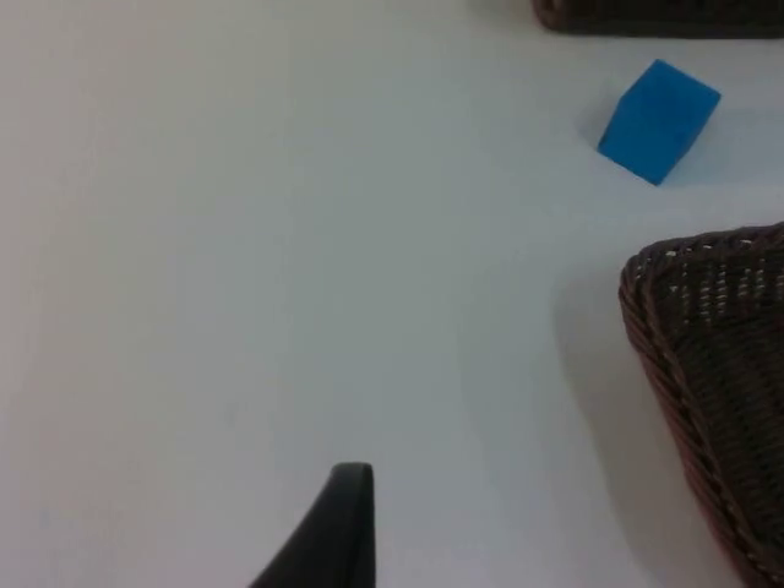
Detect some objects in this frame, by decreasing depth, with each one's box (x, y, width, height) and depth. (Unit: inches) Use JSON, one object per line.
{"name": "blue cube", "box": [598, 60, 122, 125], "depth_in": 18.7}
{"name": "brown wicker basket", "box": [620, 224, 164, 363], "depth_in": 17.1}

